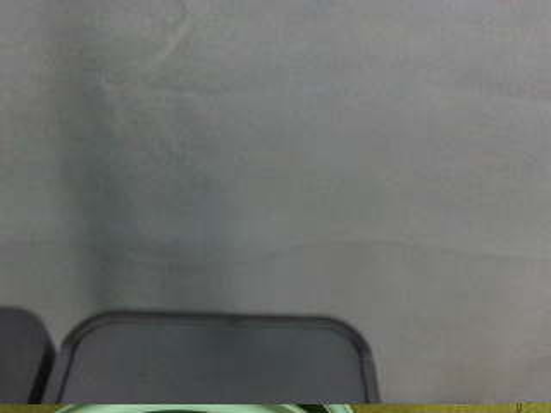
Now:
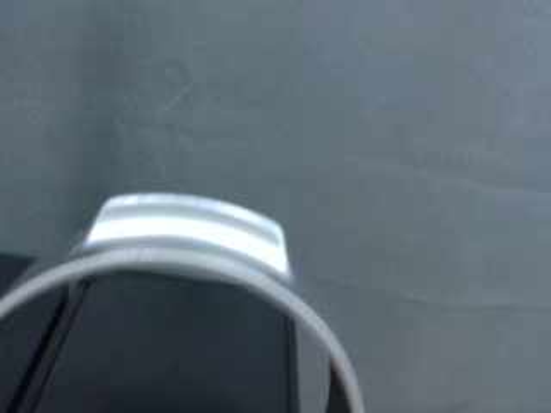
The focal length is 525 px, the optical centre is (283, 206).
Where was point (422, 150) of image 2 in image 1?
[521, 71]
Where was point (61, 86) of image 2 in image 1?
[19, 41]
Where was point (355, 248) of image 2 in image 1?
[427, 204]
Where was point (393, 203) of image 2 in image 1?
[478, 145]
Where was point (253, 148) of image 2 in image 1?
[287, 96]
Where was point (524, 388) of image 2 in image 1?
out of view
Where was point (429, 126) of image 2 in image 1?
[532, 37]
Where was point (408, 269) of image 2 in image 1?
[497, 222]
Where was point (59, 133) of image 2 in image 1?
[31, 102]
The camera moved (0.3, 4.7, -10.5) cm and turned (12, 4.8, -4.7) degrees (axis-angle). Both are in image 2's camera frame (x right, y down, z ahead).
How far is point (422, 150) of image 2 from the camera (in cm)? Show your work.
Match in image 1: (521, 71)
Lens distortion: small
Corrected for the turn = (521, 71) rotated by (-12, -4.8, 4.7) degrees = (469, 203)
Disparity in y = 203 − 150 = 53 px
Pixels from centre = 203 − 206 = -3 px
Depth = (focal length × move down − pixels from centre × move ahead) ÷ disparity = (525 × 4.7 − (-3) × (-10.5)) ÷ 53 = (2467.5 − 31.5) ÷ 53 = 2436 ÷ 53 = 46.0 cm
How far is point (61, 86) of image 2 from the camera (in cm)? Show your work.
Match in image 1: (19, 41)
Lens distortion: small
Corrected for the turn = (19, 41) rotated by (-12, -4.8, 4.7) degrees = (-14, 129)
Disparity in x = -14 − 61 = -75 px
Pixels from centre = -14 − 283 = -297 px
Depth = (focal length × move right − pixels from centre × move ahead) ÷ disparity = (525 × 0.3 − (-297) × (-10.5)) ÷ (-75) = (157.5 − 3118.5) ÷ (-75) = -2961 ÷ (-75) = 39.5 cm
